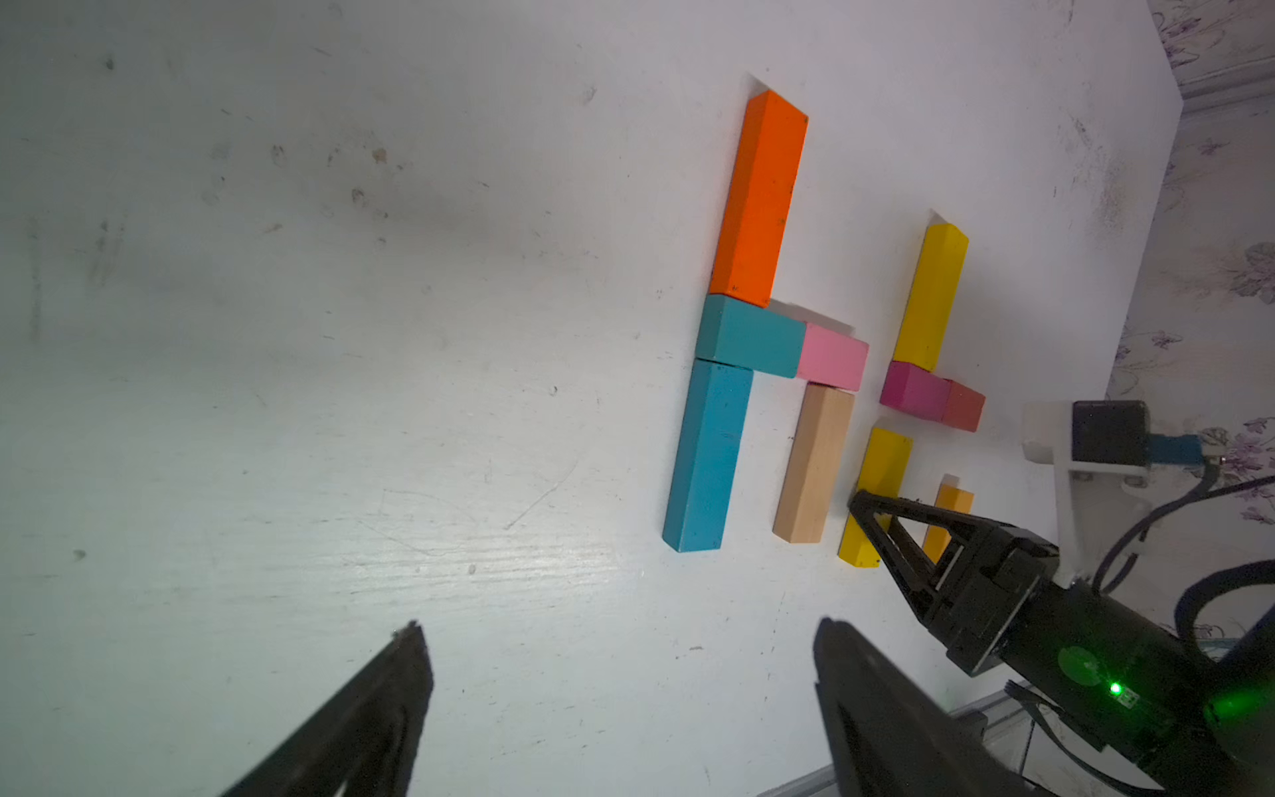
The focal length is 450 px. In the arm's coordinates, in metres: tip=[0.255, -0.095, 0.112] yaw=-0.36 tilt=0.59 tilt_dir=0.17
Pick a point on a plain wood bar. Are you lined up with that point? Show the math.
Plain wood bar: pixel (813, 463)
Going straight down, the gripper lands at: (505, 481)
Error right in the picture ≈ 0.176 m
Error up in the picture ≈ -0.020 m (as if seen from straight overhead; perspective puts the point's pixel above the landing spot)
Picture right, in the arm's axes = (cos(yaw), sin(yaw)) = (cos(-0.36), sin(-0.36)) = (0.936, -0.352)
Picture up, in the arm's axes = (-sin(yaw), cos(yaw)) = (0.352, 0.936)
Move = error right · picture right + error up · picture up = 0.176 · (0.936, -0.352) + (-0.020) · (0.352, 0.936) = (0.158, -0.081) m
Target = tip + move = (0.255, -0.095) + (0.158, -0.081) = (0.413, -0.176) m
Distance to move = √(0.158² + (-0.081)²) = 0.178 m
Lined up (within 0.02 m)? 0.178 ≥ 0.02, so no
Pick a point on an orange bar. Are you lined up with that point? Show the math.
Orange bar: pixel (758, 201)
Going straight down, the gripper lands at: (505, 481)
Error right in the picture ≈ 0.122 m
Error up in the picture ≈ 0.111 m
Picture right, in the arm's axes = (cos(yaw), sin(yaw)) = (cos(-0.36), sin(-0.36)) = (0.936, -0.352)
Picture up, in the arm's axes = (-sin(yaw), cos(yaw)) = (0.352, 0.936)
Move = error right · picture right + error up · picture up = 0.122 · (0.936, -0.352) + 0.111 · (0.352, 0.936) = (0.153, 0.061) m
Target = tip + move = (0.255, -0.095) + (0.153, 0.061) = (0.408, -0.034) m
Distance to move = √(0.153² + 0.061²) = 0.165 m
Lined up (within 0.02 m)? 0.165 ≥ 0.02, so no
